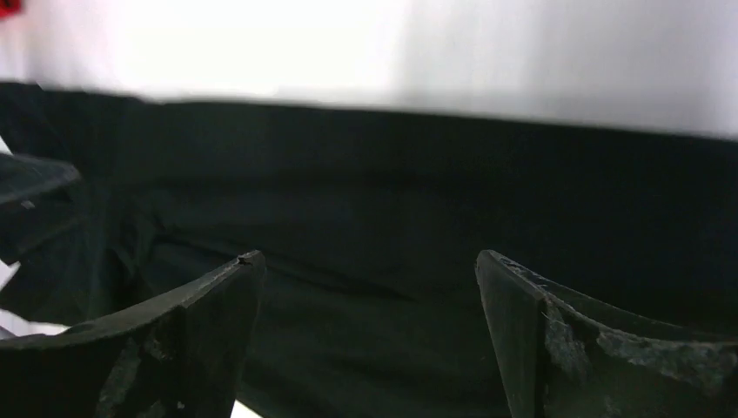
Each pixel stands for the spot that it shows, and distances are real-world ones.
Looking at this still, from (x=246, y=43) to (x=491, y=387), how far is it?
26.7 cm

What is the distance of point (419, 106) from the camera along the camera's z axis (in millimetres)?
208

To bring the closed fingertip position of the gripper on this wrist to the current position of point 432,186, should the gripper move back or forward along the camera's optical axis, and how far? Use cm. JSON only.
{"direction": "forward", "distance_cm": 5.6}

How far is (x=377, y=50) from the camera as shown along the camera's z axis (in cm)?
21.5

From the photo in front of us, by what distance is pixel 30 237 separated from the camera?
1.143ft

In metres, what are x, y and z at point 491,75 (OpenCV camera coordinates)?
(0.060, -0.070, 0.189)

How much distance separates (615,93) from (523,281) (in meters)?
0.114

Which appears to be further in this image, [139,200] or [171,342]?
[139,200]

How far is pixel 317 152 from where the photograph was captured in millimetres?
234

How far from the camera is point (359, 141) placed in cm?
22.1

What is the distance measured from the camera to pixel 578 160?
0.576 ft

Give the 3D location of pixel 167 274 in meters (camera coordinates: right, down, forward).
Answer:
(-0.176, 0.053, 0.321)

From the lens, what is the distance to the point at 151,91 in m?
0.312

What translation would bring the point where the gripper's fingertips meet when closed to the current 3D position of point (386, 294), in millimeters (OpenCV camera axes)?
(9, 30, 76)

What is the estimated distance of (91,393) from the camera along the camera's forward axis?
0.060 meters

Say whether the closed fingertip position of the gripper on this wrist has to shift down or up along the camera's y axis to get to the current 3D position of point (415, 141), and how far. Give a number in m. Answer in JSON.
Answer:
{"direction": "up", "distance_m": 0.058}

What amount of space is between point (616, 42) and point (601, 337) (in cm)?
15.0

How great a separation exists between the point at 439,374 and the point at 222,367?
14.2 cm

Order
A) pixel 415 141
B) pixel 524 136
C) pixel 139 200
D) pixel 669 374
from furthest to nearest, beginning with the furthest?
pixel 139 200, pixel 415 141, pixel 524 136, pixel 669 374

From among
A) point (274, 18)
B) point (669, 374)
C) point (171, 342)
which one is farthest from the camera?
point (274, 18)

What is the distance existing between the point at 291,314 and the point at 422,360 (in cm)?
9.6

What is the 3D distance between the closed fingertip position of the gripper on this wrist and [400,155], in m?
0.083

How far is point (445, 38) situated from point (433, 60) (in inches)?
0.47

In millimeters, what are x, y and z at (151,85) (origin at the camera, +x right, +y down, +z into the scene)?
(-184, -106, 311)

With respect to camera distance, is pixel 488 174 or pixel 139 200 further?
pixel 139 200

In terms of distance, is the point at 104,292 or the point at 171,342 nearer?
the point at 171,342

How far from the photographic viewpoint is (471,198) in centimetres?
19.7
